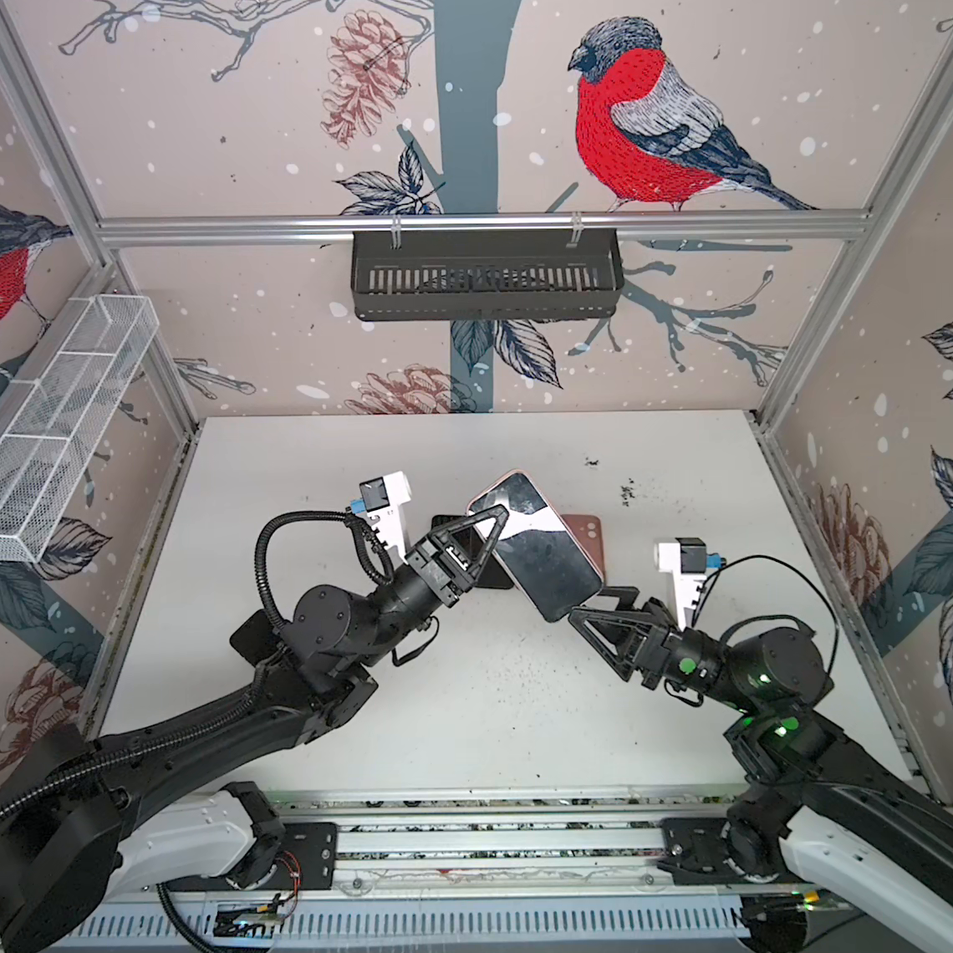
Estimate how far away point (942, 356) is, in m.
0.821
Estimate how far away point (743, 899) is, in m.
0.718
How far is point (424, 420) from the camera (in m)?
1.288
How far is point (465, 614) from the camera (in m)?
0.966
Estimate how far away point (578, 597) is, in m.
0.603
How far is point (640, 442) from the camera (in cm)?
121.9
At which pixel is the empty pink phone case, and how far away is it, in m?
(585, 531), 1.071 m
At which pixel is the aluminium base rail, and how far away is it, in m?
(388, 848), 0.757 m
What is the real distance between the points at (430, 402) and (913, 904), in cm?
100.8
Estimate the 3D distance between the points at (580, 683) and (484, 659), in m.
0.144
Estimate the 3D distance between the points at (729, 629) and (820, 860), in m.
0.243
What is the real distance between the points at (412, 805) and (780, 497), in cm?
83.6
